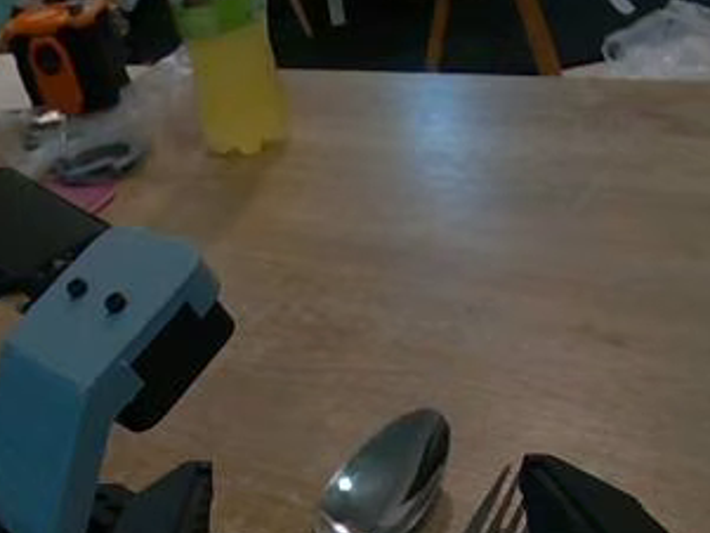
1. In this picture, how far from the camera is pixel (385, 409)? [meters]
I'd estimate 0.361 meters.
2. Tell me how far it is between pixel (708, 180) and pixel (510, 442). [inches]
Around 8.1 inches, point to point.
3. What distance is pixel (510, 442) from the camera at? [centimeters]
Its depth is about 33.2 centimeters.
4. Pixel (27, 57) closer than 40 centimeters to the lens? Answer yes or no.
no
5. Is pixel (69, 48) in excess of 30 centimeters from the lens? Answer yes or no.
yes
